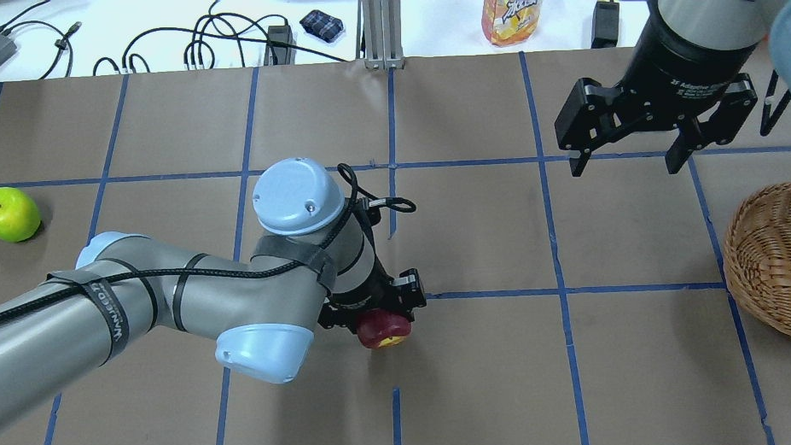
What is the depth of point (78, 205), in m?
0.986
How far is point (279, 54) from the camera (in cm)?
116.4
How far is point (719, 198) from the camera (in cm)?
92.1
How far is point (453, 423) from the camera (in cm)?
80.2
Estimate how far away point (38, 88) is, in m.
1.104
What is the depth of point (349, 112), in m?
1.033
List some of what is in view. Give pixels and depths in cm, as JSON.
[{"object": "green apple", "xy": [7, 213], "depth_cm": 90.5}, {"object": "black power adapter", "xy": [605, 27], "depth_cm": 113.0}, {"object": "aluminium frame post", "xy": [378, 22], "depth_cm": 97.8}, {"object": "orange juice bottle", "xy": [504, 22], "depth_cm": 114.0}, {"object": "black power brick", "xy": [278, 33], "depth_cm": 120.9}, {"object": "dark checkered pouch", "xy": [328, 28], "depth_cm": 120.4}]
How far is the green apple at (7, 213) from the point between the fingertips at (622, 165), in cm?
86.6
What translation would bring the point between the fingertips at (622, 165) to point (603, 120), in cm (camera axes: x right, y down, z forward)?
-4.0, -2.4, -6.0
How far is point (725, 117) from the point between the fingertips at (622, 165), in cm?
9.4
